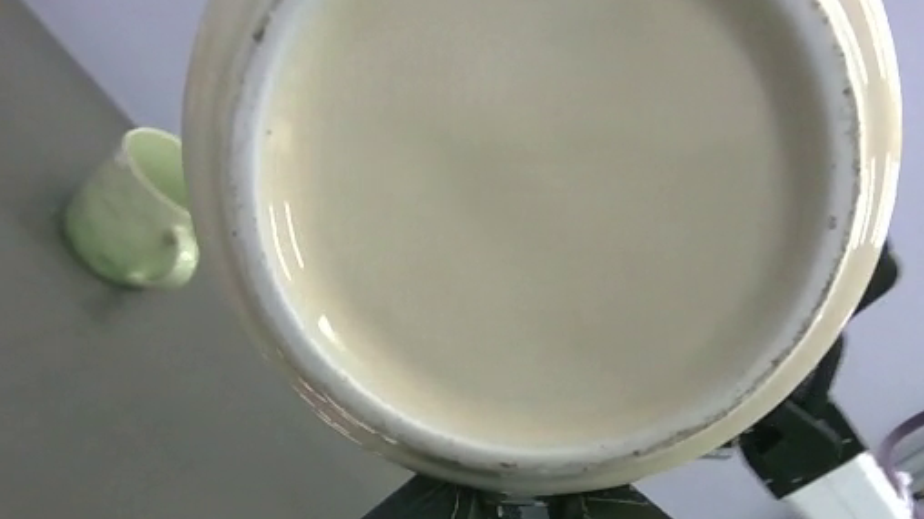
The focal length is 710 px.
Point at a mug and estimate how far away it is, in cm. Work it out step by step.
Pixel: (128, 219)
Opposite edges: (116, 148), (139, 286)
Size in the image = √((139 - 116)² + (286 - 148)²) = 140 px
True size ≈ 9.9 cm
Distance from the camera = focal length · true size / size in the image = 710 · 9.9 / 140 = 50.2 cm
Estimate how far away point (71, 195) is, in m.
0.545
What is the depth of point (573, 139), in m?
0.077
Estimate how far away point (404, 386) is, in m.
0.089
